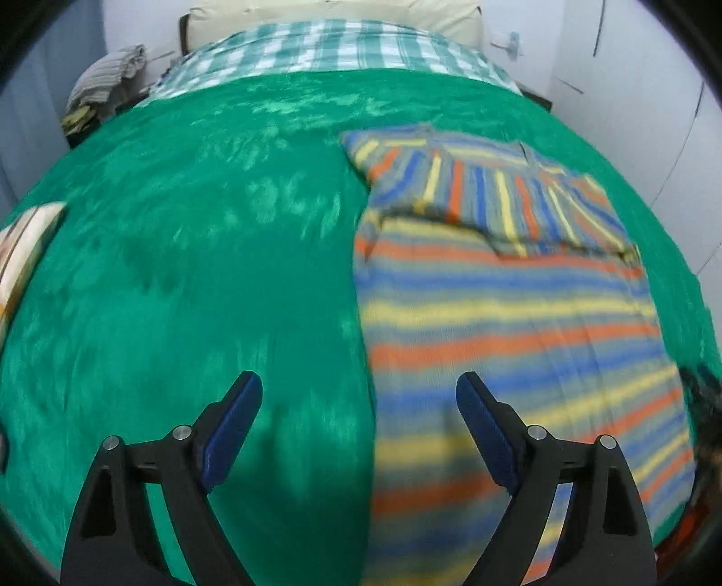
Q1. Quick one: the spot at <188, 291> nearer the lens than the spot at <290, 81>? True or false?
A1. true

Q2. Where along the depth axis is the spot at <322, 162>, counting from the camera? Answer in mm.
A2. 280 mm

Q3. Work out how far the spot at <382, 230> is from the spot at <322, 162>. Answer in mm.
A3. 133 mm

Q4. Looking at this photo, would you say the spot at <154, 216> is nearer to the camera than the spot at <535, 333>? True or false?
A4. false

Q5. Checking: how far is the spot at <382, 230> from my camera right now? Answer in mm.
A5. 208 mm

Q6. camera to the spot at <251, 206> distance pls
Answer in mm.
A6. 235 mm

